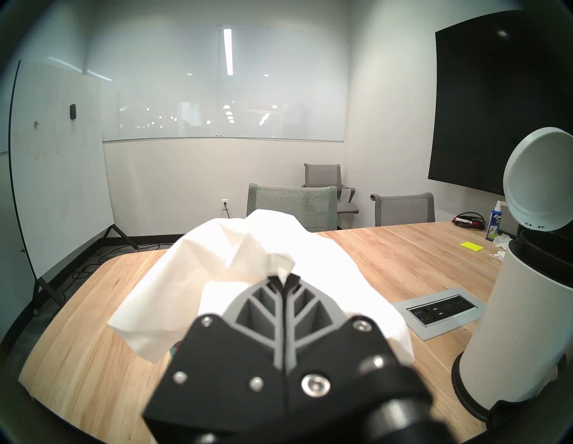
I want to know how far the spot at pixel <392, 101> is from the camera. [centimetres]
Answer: about 170.9 cm
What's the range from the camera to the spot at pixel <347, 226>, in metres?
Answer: about 2.625 m
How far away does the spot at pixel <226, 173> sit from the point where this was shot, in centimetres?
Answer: about 237.2 cm
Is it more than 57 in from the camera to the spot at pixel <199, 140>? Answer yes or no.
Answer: yes
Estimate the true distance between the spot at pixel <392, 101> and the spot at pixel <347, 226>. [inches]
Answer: about 56.0 in
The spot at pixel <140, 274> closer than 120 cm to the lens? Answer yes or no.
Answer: yes
